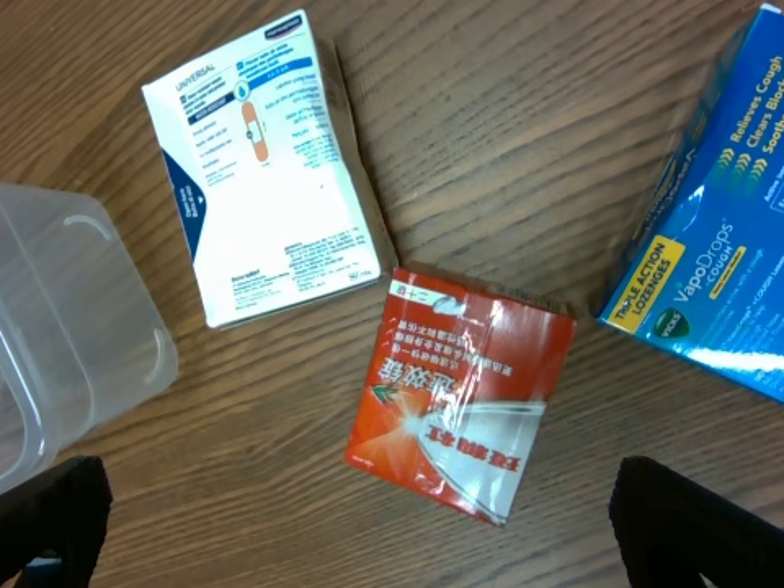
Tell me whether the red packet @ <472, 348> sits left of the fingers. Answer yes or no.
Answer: No.
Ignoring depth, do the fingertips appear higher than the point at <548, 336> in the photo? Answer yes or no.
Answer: No.
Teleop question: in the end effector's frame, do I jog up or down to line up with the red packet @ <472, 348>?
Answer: Down.
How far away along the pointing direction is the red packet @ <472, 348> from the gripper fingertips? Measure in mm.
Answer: ~104 mm.
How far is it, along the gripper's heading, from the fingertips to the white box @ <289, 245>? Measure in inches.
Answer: ~5.0 in.
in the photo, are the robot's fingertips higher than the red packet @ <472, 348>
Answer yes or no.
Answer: No.
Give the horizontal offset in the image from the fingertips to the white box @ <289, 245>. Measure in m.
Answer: Left 0.026 m.
